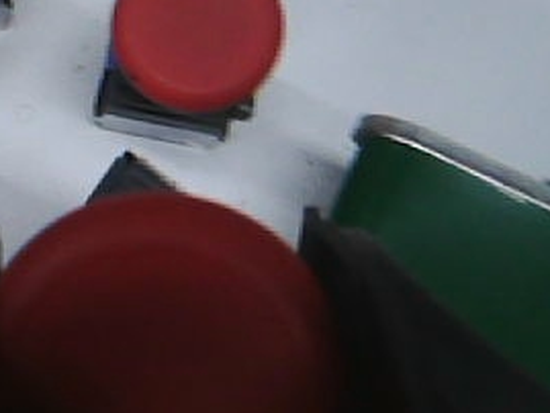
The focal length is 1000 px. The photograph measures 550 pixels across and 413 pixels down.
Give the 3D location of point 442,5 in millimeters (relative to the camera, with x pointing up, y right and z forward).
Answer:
(61, 50, 306)

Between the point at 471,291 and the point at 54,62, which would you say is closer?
the point at 471,291

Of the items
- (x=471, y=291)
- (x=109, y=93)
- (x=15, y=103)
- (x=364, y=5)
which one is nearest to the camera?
(x=471, y=291)

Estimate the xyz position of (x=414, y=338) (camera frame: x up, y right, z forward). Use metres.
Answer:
(-0.012, 0.013, 0.099)

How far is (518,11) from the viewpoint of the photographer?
0.311 meters

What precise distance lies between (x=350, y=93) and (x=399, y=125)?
0.072 meters

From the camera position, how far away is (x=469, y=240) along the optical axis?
0.744 feet

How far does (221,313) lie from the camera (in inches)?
4.15

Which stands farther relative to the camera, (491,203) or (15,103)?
(15,103)

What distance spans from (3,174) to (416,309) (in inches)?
7.65

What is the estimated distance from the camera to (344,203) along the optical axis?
0.231 m

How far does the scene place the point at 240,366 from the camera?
105 millimetres

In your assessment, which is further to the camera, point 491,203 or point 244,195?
point 244,195

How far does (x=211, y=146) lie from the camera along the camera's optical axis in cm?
28.4

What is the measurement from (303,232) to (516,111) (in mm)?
190

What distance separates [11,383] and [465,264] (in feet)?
0.459

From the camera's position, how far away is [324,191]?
294mm

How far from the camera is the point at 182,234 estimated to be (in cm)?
10.6

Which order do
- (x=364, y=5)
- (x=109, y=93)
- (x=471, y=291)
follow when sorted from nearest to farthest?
(x=471, y=291) < (x=109, y=93) < (x=364, y=5)

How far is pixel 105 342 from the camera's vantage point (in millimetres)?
104

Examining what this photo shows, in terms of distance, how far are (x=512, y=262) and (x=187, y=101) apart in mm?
78

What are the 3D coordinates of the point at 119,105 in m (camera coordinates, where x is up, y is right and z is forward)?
(0.025, -0.039, 0.250)

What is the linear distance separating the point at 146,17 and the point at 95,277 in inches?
4.68
